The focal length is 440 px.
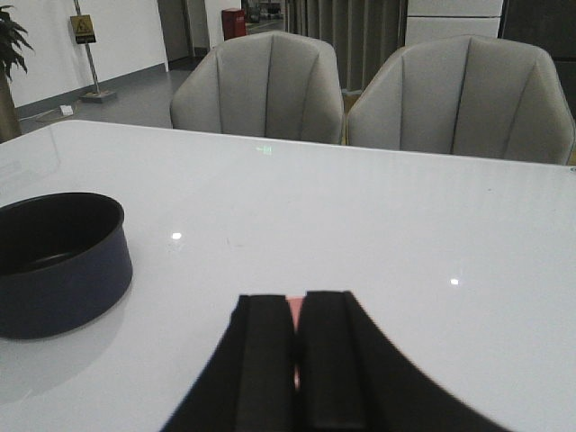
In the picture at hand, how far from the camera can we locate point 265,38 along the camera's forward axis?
119.6 cm

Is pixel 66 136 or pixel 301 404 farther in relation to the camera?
pixel 66 136

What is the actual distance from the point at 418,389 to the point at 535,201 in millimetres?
662

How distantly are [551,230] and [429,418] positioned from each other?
0.60m

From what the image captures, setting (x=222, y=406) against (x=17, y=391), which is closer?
(x=222, y=406)

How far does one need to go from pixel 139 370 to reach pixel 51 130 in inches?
32.56

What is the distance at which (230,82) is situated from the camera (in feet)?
3.96

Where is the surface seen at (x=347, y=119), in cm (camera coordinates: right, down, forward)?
(13.3, -20.7, 104.4)

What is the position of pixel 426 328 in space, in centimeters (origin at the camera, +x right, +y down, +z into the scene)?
(13.1, 11.9, 43.2)

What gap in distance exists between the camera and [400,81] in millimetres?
1057

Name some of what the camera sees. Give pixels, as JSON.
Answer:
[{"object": "stand", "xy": [85, 45]}]

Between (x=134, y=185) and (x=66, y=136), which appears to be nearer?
(x=134, y=185)

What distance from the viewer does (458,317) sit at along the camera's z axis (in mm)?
444

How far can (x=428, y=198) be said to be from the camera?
2.188ft

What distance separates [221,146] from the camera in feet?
2.97

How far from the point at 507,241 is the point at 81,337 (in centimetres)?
50.0

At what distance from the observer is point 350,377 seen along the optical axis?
0.276 ft

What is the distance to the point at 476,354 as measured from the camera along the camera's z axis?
40.2 centimetres
